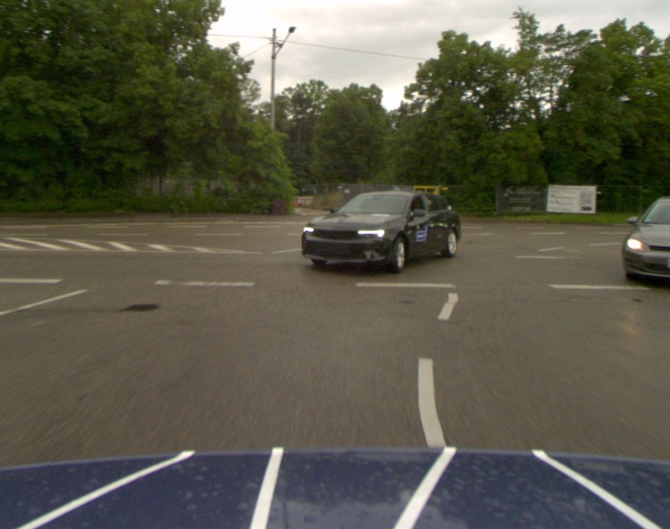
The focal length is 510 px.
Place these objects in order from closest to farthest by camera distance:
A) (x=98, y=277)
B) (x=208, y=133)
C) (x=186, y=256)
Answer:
(x=98, y=277), (x=186, y=256), (x=208, y=133)

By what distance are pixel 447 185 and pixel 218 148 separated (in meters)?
14.2

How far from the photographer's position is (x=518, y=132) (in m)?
30.0

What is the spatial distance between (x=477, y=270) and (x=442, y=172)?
82.5ft

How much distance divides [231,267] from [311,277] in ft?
6.92

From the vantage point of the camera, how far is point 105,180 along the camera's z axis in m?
26.6

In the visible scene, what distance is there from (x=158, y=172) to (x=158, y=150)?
5789mm

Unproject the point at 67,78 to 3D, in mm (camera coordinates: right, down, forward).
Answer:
(-13509, -9242, 23209)

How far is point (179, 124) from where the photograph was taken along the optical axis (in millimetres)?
23481

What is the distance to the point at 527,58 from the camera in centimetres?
2896

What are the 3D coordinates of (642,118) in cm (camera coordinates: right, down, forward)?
(1734, -848, 3042)

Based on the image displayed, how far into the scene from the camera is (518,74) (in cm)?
3548

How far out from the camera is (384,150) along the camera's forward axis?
164 ft

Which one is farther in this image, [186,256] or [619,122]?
[619,122]

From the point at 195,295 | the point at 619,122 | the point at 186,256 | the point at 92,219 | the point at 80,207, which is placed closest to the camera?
the point at 195,295

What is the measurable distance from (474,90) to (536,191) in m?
8.60

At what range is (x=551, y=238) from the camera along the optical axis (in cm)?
1691

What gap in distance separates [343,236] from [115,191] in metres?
20.8

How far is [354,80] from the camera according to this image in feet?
176

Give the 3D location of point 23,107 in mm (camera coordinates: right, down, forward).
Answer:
(-16041, -7937, 23570)

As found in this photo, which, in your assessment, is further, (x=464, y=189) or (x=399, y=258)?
(x=464, y=189)

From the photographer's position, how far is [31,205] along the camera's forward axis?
980 inches

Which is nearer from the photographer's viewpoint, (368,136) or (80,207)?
(80,207)
